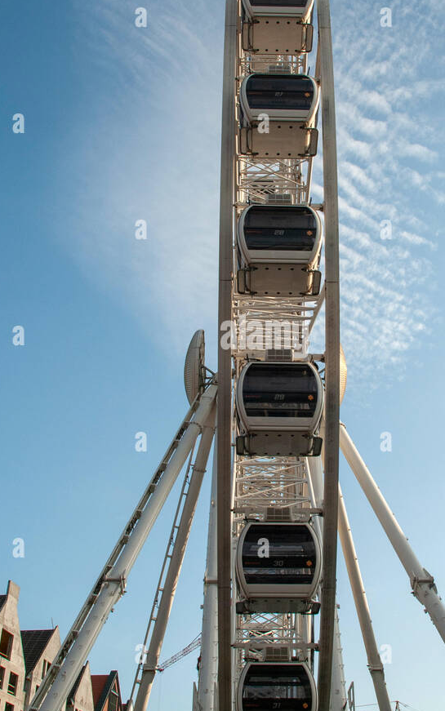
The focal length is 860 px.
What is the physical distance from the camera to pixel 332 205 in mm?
21573

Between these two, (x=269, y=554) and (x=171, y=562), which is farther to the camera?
(x=171, y=562)

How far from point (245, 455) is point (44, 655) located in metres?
38.4

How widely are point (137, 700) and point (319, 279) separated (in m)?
14.9

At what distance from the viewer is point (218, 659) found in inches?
845

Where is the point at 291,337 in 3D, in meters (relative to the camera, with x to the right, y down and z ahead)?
(2.21, -0.57, 27.21)

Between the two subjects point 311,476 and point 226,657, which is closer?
point 226,657

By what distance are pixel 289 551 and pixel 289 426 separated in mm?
3247

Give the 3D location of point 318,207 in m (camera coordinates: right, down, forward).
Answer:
(2.80, -4.27, 24.85)

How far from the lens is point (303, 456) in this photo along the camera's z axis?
25.0 metres

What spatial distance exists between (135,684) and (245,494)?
7.53 m

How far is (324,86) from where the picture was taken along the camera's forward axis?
22856mm

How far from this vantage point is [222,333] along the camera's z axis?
21.1m

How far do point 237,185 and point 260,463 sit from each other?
8.93 meters

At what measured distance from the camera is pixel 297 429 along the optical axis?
74.5ft

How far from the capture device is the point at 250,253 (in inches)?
947

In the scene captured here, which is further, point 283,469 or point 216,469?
point 283,469

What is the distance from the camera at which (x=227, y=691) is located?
71.7 feet

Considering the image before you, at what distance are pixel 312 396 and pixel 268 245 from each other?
15.0 feet

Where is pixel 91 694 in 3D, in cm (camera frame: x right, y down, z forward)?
(-956, 2471, 6266)

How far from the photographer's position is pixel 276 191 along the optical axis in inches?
1121
